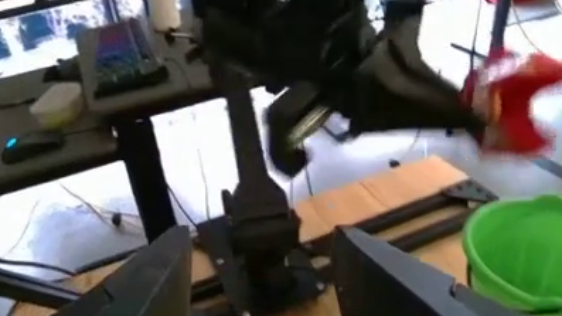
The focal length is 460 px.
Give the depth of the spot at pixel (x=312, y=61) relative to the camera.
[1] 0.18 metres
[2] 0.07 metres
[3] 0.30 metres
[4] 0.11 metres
[3]
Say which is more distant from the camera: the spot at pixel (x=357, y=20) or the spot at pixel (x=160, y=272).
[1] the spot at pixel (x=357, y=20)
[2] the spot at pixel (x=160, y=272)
[1]
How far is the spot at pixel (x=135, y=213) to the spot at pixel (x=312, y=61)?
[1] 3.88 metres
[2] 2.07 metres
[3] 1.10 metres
[2]
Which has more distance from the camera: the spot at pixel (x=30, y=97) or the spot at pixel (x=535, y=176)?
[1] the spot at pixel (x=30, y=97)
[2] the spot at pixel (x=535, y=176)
[2]
